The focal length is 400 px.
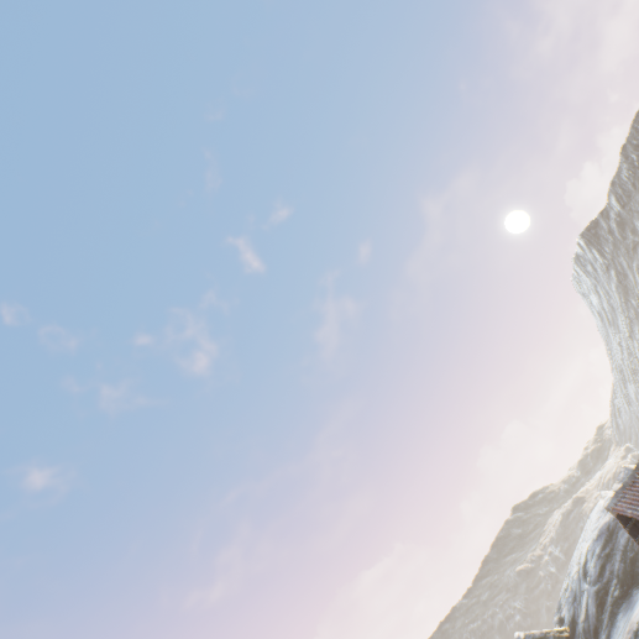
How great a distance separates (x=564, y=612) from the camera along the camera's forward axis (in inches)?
1205

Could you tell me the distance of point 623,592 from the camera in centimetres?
2443

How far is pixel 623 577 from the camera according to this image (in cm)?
2478

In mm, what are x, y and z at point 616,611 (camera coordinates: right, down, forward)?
(17384, 17121, 24032)

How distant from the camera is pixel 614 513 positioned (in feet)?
44.5

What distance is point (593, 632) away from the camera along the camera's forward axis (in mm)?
24955

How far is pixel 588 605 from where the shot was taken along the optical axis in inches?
1021

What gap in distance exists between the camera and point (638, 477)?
1397 cm

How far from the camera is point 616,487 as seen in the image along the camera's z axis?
1201 inches

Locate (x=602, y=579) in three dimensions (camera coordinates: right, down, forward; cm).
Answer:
(1787, 1641, 2584)

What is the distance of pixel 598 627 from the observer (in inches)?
975
